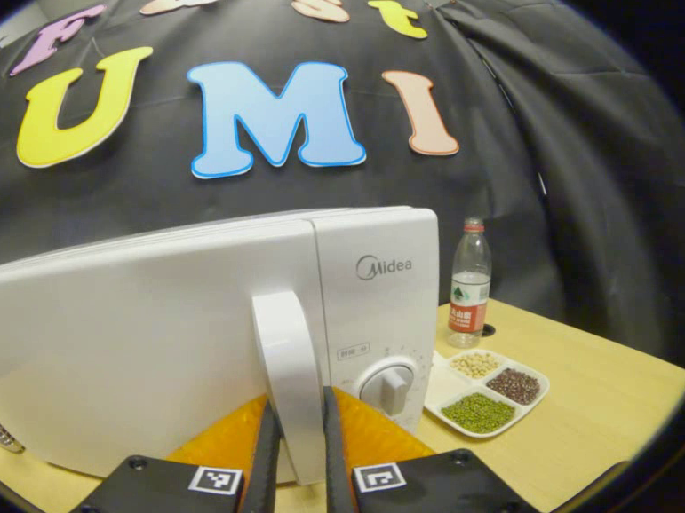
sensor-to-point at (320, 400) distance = 11 cm
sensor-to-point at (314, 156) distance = 55 cm
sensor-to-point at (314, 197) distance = 56 cm
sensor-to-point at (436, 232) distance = 16 cm
